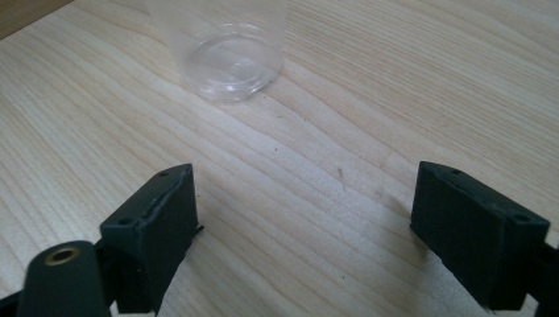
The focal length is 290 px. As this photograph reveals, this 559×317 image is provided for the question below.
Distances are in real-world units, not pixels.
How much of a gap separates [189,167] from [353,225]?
0.060 m

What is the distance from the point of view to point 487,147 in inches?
4.66

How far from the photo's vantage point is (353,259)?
0.097 metres

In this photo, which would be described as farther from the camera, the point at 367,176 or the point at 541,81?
the point at 541,81

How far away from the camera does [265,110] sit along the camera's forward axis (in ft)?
0.420

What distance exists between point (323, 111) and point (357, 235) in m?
0.056

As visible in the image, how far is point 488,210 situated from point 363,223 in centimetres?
4.5

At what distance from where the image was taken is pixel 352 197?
108 mm

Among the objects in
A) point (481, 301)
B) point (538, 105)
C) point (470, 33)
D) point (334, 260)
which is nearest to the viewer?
point (481, 301)

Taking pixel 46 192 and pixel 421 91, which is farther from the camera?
pixel 421 91

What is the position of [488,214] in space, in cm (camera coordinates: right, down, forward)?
(4.6, 1.2, 6.2)

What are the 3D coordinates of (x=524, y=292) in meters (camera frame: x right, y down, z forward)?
(0.053, 0.029, 0.062)

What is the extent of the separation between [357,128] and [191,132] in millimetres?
71

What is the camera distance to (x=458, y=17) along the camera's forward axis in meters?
0.159

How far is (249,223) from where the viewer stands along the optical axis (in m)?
0.103

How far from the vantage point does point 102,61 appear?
14.4cm

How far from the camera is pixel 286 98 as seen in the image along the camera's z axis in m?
0.131

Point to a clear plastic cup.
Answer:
(227, 60)
